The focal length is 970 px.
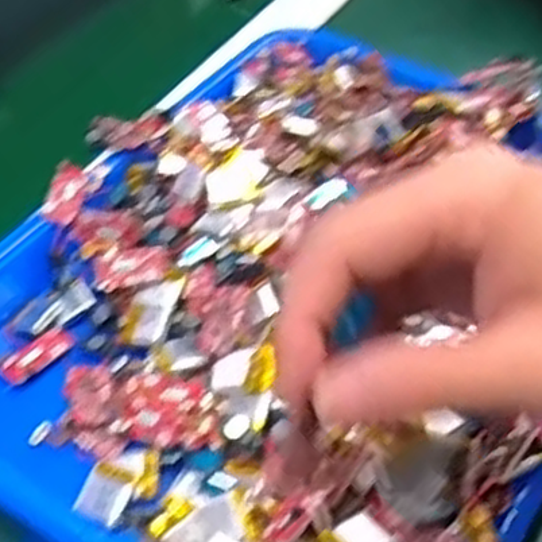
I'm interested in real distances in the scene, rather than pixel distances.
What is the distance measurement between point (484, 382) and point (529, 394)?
0.011 m

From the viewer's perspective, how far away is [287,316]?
25.2 cm

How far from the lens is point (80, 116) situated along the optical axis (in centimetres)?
97.1

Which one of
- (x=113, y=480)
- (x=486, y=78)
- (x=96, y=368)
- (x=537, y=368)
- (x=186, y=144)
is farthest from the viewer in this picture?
(x=486, y=78)

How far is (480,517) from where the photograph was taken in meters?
0.332

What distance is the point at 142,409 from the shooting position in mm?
384

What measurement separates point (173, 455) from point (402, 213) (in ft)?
0.550

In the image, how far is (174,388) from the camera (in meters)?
0.388

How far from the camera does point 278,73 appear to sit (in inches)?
20.47

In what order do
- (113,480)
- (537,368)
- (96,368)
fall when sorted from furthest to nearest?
(96,368)
(113,480)
(537,368)

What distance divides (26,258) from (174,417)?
4.52 inches

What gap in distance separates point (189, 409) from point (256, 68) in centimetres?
22.3

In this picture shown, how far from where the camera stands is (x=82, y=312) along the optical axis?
1.390 feet

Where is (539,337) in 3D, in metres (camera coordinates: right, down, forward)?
(0.066, 0.016, 0.243)

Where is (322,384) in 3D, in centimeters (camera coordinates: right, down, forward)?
(1.3, 3.0, 25.3)

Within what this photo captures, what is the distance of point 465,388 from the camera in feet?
0.809

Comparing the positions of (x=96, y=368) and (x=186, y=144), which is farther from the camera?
(x=186, y=144)

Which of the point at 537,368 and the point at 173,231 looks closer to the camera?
the point at 537,368

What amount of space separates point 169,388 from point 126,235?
81 mm

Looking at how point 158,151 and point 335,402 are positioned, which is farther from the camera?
point 158,151

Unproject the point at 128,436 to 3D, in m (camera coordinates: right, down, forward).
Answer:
(-0.056, 0.065, 0.382)

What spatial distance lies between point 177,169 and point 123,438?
0.139 metres

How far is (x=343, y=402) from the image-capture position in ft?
0.826
